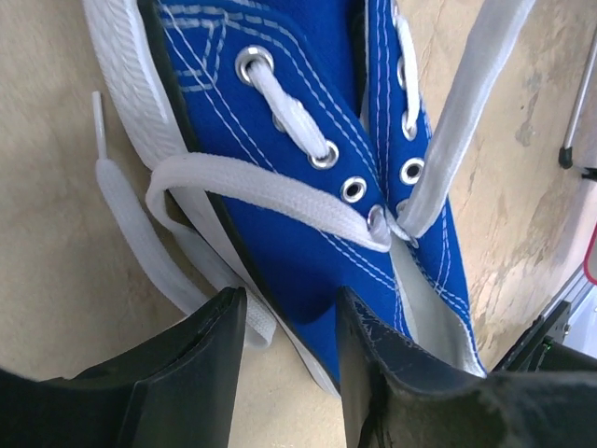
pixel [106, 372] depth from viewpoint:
2.8 in
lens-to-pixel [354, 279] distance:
5.9 in
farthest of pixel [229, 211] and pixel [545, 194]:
pixel [545, 194]
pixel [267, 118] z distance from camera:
4.3 in
